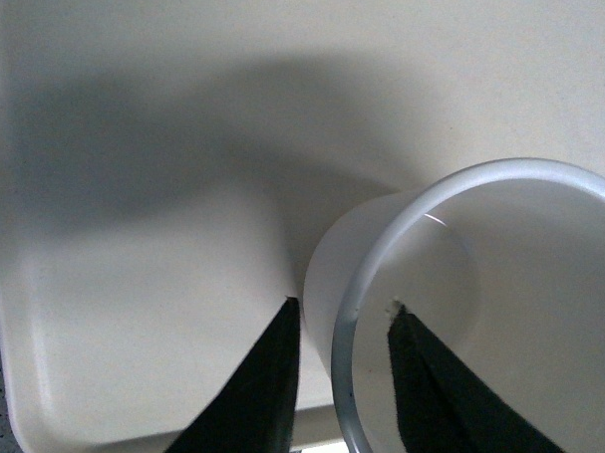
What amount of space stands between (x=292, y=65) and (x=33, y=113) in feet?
0.326

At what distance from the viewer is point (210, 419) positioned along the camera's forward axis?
0.203 ft

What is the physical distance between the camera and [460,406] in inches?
2.59

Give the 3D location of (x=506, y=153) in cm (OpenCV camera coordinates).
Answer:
(9.0, -3.2, 17.2)

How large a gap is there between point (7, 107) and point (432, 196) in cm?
15.5

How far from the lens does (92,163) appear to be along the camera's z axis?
151mm

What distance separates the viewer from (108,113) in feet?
0.498

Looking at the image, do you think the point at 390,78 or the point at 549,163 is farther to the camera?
the point at 390,78

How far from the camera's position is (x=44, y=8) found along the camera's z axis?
149 millimetres

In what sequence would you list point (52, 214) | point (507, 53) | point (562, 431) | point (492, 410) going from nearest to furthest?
point (492, 410) < point (562, 431) < point (52, 214) < point (507, 53)

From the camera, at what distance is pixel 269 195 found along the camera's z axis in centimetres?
15.9

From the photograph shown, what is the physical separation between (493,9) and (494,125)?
0.052 meters

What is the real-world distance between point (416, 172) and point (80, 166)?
0.133 meters

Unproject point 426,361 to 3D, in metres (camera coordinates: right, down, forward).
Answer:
(0.024, 0.027, 0.077)

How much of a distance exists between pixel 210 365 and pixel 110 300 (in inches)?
1.80

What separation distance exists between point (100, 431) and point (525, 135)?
0.697 feet

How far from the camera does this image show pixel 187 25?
0.155 m

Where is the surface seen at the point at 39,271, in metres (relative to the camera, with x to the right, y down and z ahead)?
(-0.098, 0.017, 0.148)

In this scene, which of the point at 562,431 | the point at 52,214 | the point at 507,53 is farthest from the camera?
the point at 507,53

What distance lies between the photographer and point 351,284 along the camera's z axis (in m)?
0.077

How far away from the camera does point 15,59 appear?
0.148m

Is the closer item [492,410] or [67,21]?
[492,410]

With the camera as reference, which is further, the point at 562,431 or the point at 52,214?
the point at 52,214
